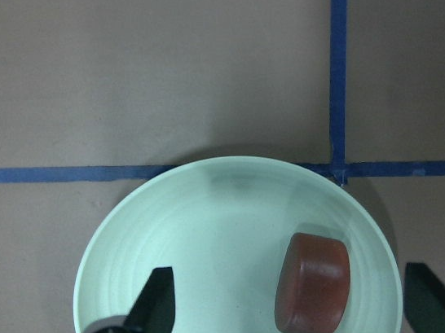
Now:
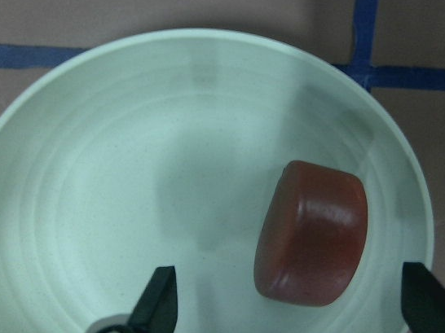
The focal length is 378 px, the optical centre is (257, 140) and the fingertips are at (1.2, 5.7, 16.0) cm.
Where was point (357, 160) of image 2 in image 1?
[342, 229]
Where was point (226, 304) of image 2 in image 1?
out of view
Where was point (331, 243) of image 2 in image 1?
[325, 291]
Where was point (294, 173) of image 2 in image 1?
[297, 242]
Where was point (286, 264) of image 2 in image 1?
[295, 307]
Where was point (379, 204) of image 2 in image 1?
[362, 260]
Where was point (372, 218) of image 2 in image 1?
[358, 271]
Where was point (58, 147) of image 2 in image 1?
[135, 232]
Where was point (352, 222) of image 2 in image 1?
[338, 276]
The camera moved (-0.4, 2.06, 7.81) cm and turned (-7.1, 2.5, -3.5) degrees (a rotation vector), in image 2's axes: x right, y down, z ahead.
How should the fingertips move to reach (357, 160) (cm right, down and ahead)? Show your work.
Same point in image 1: (342, 229)
Lens distortion: small
With the camera's turn undone = (342, 229) rotated by (7.1, -2.5, 3.5) degrees = (319, 185)
Shift in x = 319 − 357 = -38 px
Pixels from centre = 319 − 257 = 62 px
Depth = (focal length × move right − pixels from centre × move ahead) ÷ shift = (378 × (-0.4) − 62 × 7.81) ÷ (-38) = (-151.2 − 484.22) ÷ (-38) = -635.42 ÷ (-38) = 16.7 cm
Right of the camera = (x − centre x) × depth ÷ focal length = (357 − 257) × 16.7 ÷ 378 = 4.4 cm
Down from the camera = (y − centre y) × depth ÷ focal length = (160 − 140) × 16.7 ÷ 378 = 0.9 cm
From the fingertips = (right, down, depth) − fingertips = (4.4, 0.9, 16.7) − (1.2, 5.7, 16.0) = (3.2, -4.8, 0.7) cm
Would the fingertips close on that exact spot? no
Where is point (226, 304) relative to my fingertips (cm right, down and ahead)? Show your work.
Same point in image 1: out of view, so can't triangulate
Depth by eye ≈ 19.3 cm
Right of the camera = (x − centre x) × depth ÷ focal length = (226 − 257) × 19.3 ÷ 378 = -1.6 cm
Down from the camera = (y − centre y) × depth ÷ focal length = (304 − 140) × 19.3 ÷ 378 = 8.4 cm
From the fingertips = (right, down, depth) − fingertips = (-1.6, 8.4, 19.3) − (1.2, 5.7, 16.0) = (-2.8, 2.7, 3.3) cm
Would the fingertips close on that exact spot? no
